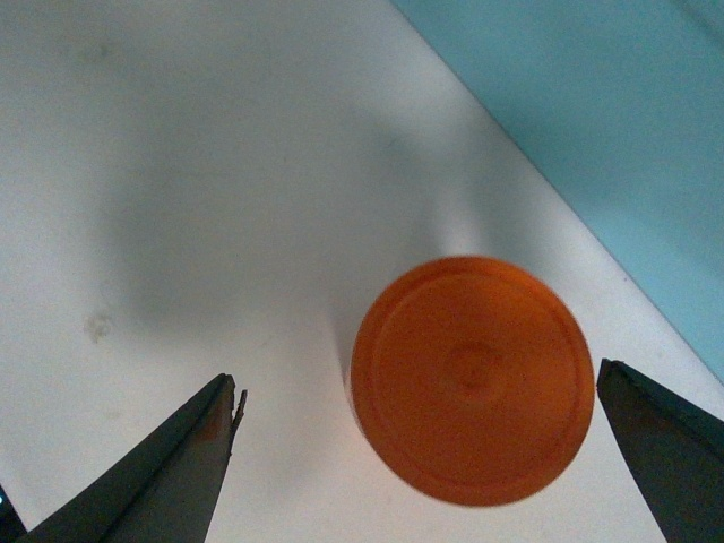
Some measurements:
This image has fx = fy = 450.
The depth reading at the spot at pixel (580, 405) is 0.084 m.
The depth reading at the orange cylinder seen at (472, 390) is 0.084 m.
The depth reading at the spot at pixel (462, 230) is 0.179 m.
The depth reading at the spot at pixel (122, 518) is 0.062 m.
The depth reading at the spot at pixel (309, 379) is 0.160 m.
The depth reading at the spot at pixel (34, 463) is 0.145 m.
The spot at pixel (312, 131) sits 0.185 m from the camera.
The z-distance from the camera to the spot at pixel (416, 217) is 0.178 m.
